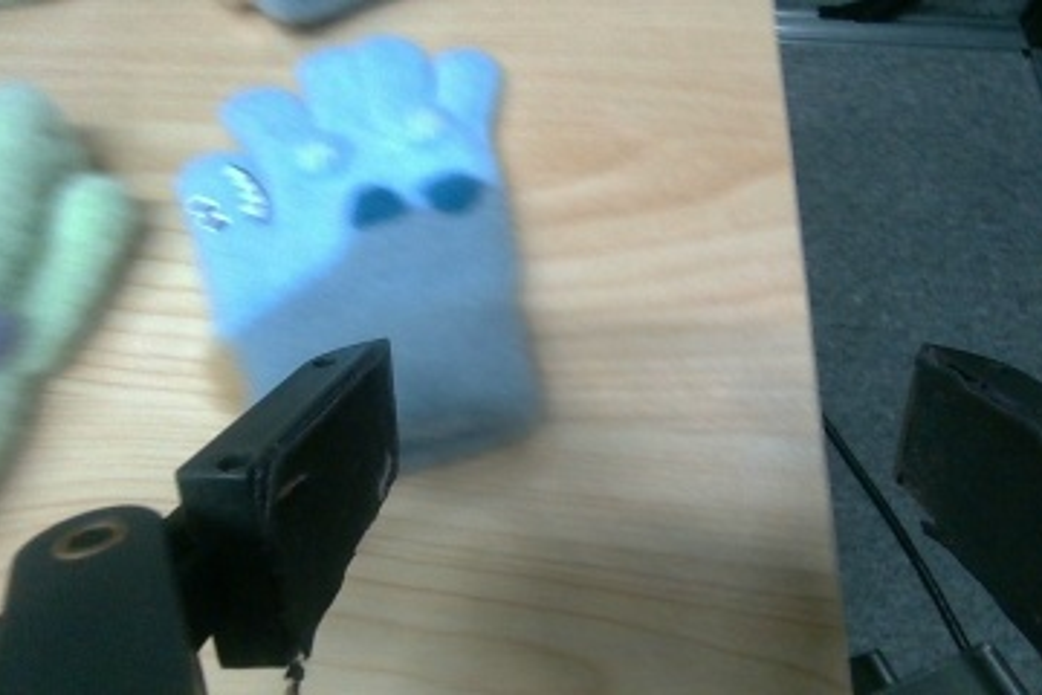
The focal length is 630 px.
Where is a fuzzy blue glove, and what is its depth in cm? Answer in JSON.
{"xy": [348, 218], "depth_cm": 14.9}
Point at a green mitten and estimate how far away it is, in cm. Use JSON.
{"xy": [53, 224], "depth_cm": 14.5}
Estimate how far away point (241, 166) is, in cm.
16.2
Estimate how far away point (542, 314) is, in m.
0.148
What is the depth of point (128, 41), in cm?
20.2
